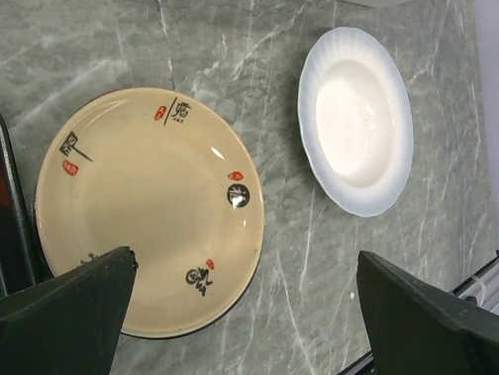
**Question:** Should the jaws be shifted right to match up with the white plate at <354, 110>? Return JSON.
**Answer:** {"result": true}

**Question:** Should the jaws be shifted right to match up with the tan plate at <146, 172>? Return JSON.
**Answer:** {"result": false}

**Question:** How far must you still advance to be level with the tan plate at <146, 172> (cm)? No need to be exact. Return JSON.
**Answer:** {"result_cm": 10}

